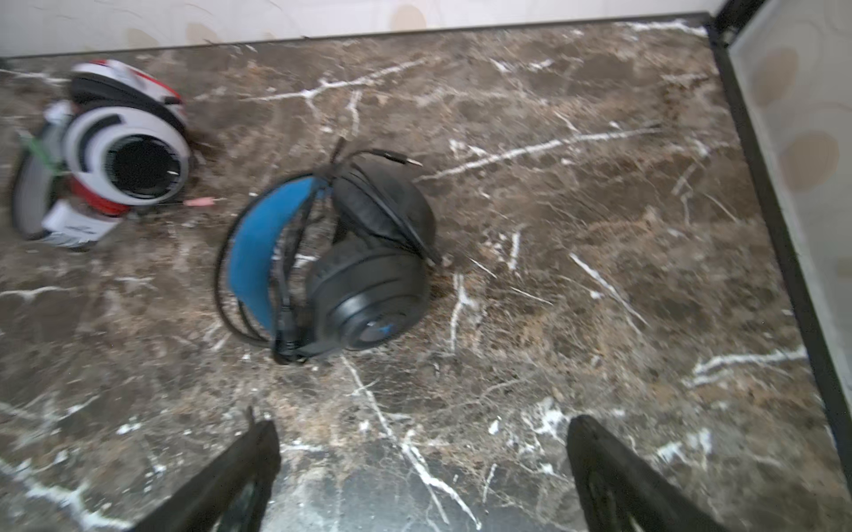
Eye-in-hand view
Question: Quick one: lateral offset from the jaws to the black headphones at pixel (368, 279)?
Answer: left: 3.7 centimeters

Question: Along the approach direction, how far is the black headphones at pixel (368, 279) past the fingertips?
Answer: 11.6 centimeters

